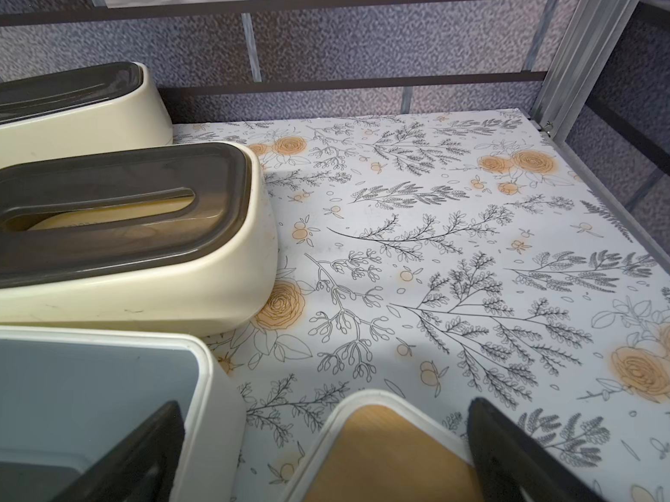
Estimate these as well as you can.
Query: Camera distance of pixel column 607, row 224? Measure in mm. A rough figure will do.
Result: 249 mm
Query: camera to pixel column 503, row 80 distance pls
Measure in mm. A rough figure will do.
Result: 402 mm
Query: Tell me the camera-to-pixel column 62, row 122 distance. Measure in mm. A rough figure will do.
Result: 251 mm
